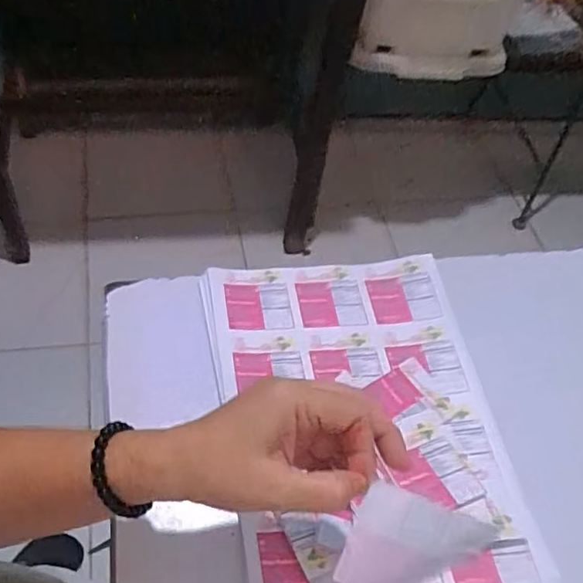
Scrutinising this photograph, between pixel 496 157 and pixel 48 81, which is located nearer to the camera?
pixel 48 81

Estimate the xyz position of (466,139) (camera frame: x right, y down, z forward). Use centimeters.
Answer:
(48.4, -42.9, 188.7)

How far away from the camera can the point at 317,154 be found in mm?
1619

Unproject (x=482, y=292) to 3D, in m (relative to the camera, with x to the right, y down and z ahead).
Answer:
(0.169, 0.004, 0.590)

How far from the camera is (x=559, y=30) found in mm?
1519

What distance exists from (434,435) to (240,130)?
1.25 meters

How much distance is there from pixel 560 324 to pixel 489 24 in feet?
2.98

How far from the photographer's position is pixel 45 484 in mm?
332

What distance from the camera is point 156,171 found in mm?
1672

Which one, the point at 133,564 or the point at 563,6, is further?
the point at 563,6

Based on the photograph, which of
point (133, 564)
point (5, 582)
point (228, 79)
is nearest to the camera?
point (133, 564)

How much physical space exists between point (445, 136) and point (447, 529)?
66.93 inches

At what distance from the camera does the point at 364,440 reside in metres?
0.33

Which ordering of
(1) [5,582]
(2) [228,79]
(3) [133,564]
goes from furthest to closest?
(2) [228,79] > (1) [5,582] > (3) [133,564]

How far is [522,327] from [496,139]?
1.42m

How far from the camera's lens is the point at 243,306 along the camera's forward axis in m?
0.54

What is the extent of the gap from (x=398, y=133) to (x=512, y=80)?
31.4 cm

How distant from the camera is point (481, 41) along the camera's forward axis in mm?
1333

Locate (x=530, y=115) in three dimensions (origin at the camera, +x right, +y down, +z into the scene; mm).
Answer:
(643, -478, 1847)

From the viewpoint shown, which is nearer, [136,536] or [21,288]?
[136,536]

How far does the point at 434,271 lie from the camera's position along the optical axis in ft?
1.94

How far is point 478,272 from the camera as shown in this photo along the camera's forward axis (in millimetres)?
599

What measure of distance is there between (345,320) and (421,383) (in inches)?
3.27
